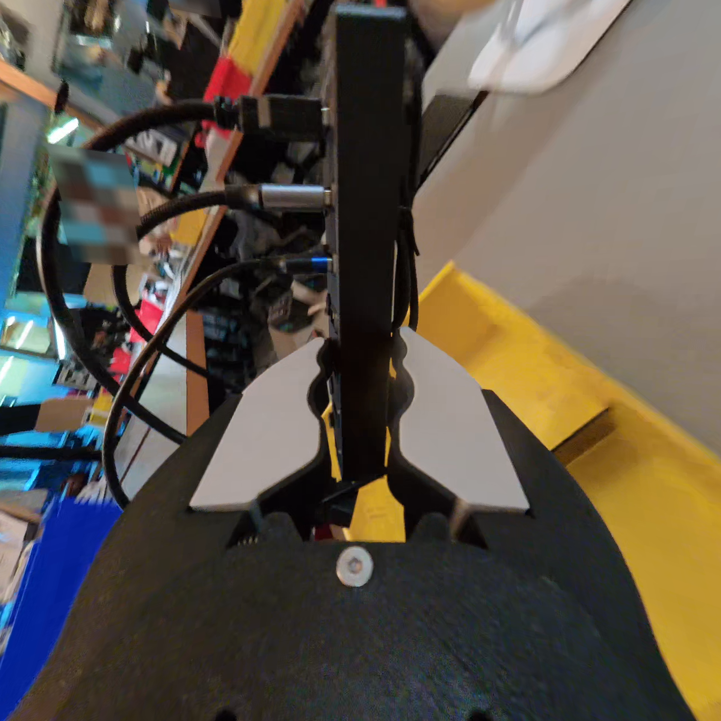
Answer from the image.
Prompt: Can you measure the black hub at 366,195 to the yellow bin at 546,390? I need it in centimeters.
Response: They're about 21.7cm apart.

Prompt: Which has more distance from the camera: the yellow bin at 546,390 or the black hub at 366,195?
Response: Farther: the yellow bin

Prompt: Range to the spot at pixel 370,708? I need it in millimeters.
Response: It's 37mm away.

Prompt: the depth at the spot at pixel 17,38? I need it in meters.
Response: 4.386m, roughly.

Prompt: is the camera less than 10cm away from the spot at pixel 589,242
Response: no

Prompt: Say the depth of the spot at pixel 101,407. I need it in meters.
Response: Estimated at 2.057m.

